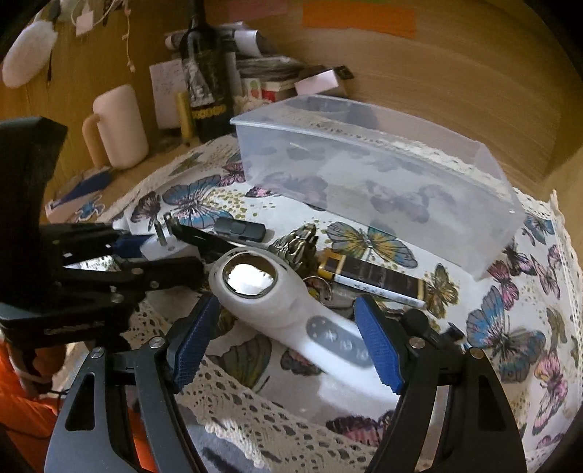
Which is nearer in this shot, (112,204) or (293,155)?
(293,155)

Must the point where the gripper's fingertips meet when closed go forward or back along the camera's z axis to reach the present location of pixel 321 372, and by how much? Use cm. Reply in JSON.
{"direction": "back", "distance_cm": 2.1}

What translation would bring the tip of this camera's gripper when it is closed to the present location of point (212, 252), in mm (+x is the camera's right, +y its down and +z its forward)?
(-48, -30, 10)

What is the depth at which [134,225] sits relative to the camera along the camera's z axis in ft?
0.62

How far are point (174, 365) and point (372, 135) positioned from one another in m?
0.36

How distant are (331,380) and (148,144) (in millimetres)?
469

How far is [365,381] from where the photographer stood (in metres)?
0.09

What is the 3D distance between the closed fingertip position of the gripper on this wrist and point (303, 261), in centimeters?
2.7

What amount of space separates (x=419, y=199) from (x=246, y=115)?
17.2 cm

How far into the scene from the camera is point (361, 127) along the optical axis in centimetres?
29.6

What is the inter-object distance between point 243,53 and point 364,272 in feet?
1.28

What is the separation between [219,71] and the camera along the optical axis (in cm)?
26.4

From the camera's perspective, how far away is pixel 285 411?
0.303ft

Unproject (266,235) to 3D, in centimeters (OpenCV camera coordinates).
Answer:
(-1.6, -0.5, 18.2)

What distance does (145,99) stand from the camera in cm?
30.9

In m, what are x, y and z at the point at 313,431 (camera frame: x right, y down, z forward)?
(0.014, 0.097, 0.083)

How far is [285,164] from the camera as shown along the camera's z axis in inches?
7.40

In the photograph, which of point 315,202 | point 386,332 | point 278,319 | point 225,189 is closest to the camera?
point 386,332

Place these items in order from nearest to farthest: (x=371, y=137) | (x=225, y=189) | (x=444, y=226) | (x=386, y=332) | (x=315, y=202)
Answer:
(x=386, y=332), (x=444, y=226), (x=315, y=202), (x=225, y=189), (x=371, y=137)

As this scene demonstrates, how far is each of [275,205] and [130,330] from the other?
16.3cm

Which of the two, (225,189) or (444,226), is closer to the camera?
(444,226)

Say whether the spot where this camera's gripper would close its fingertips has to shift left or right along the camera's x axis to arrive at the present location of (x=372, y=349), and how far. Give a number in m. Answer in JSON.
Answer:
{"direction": "right", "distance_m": 0.035}

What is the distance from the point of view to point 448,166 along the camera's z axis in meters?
0.26

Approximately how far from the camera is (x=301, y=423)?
0.09 metres

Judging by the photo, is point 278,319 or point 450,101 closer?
point 278,319

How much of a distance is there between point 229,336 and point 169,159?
316 mm

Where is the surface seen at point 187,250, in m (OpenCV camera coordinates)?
(-0.064, 0.006, 0.136)
